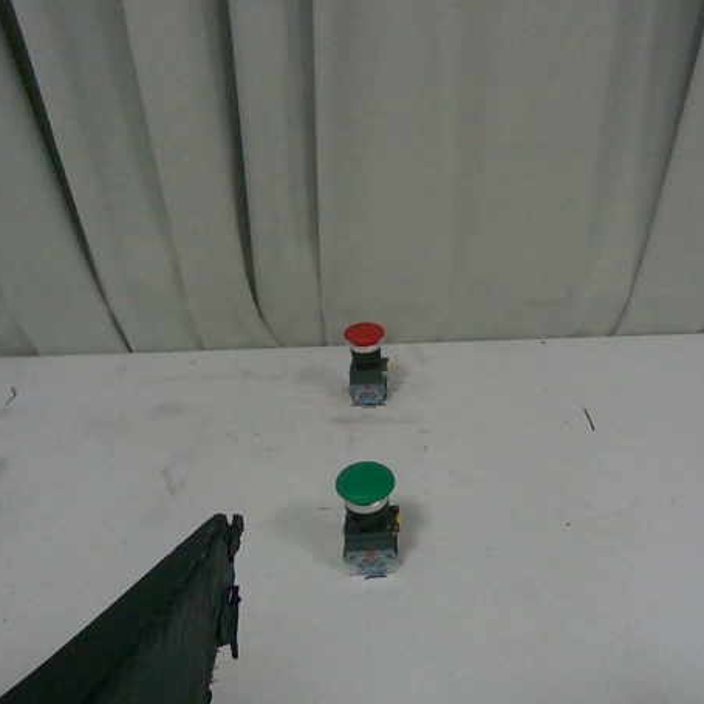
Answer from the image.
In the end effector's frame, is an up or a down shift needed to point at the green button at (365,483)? The gripper should go down.
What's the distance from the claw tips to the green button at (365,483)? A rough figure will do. The gap is 0.30 m.
